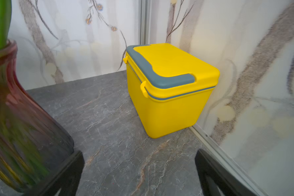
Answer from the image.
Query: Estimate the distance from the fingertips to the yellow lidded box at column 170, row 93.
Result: Approx. 129 millimetres.
